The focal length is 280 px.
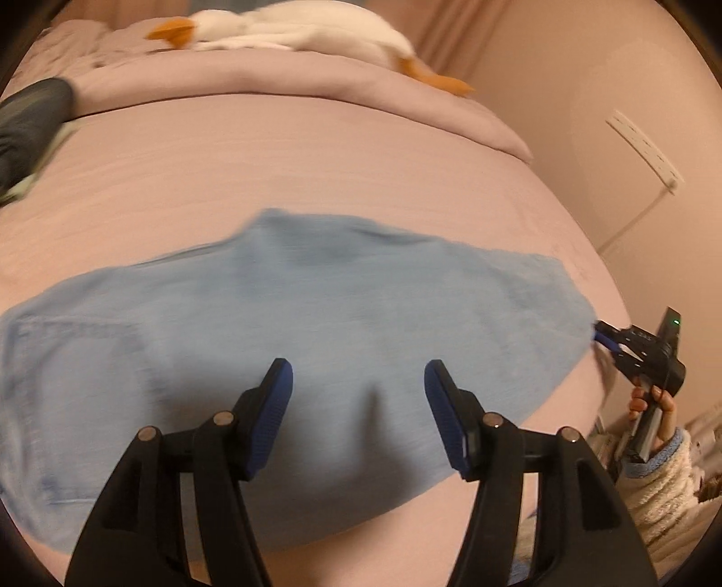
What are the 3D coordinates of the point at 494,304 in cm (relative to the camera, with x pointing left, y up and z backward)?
(-11.9, -0.7, -23.2)

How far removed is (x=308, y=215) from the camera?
203 mm

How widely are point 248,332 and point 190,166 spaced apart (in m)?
0.170

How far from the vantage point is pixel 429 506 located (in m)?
0.120

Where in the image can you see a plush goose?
(297, 27)

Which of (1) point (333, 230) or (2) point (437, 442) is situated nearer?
(2) point (437, 442)

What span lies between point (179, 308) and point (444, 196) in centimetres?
29.5

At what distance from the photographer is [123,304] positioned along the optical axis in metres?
0.111

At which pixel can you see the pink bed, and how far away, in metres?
(361, 171), 0.271 metres

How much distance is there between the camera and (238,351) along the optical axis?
0.134 metres

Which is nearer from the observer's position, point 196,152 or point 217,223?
point 217,223

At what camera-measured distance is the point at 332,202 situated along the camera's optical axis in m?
0.226

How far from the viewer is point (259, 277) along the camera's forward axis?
156 millimetres

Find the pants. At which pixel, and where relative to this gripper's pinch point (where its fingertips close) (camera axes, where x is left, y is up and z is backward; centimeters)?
(315, 325), offset (2.7, 1.7, -2.9)

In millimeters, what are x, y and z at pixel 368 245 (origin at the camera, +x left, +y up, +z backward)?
(-5, 38, -207)

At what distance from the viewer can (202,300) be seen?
0.450 feet

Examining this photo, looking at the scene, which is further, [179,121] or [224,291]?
[179,121]

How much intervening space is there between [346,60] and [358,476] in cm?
60.1

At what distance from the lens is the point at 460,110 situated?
1.649 ft

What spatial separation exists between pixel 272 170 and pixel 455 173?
271mm
